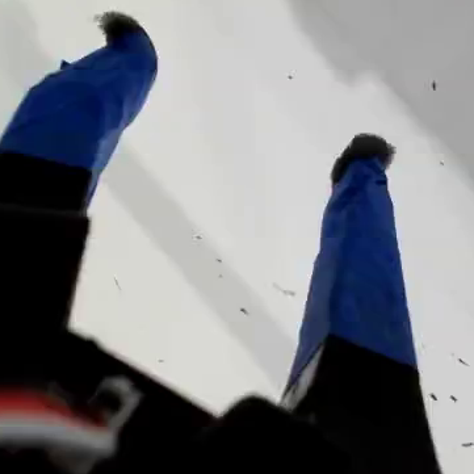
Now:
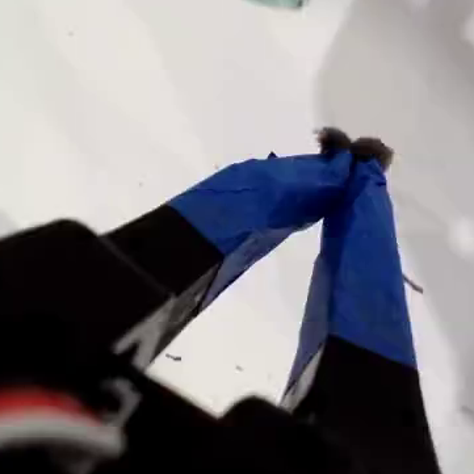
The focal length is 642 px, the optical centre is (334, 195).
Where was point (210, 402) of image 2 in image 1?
hidden
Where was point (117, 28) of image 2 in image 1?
out of view
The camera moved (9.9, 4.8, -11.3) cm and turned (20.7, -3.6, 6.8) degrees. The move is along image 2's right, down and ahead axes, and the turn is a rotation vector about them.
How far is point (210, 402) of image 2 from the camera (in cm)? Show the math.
Match in image 1: hidden, so can't triangulate
Depth by eye ≈ 35.4 cm
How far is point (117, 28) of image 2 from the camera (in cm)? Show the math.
Match in image 1: out of view, so can't triangulate
Depth by eye ≈ 31.6 cm
